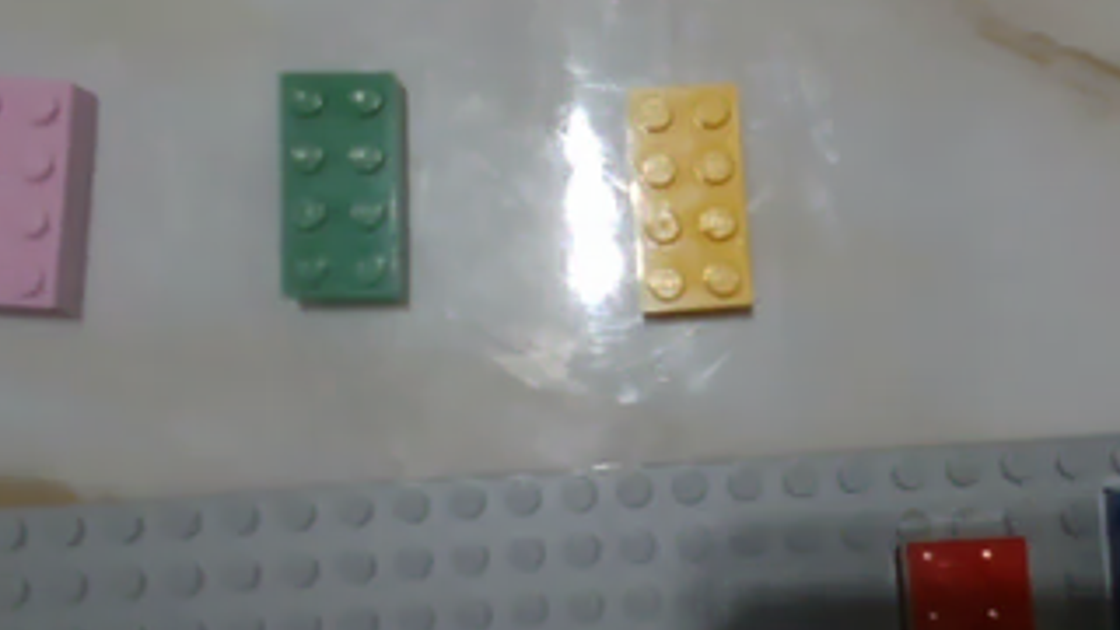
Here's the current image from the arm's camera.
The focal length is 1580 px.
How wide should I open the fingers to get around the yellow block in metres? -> 0.015m
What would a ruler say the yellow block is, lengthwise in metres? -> 0.032m
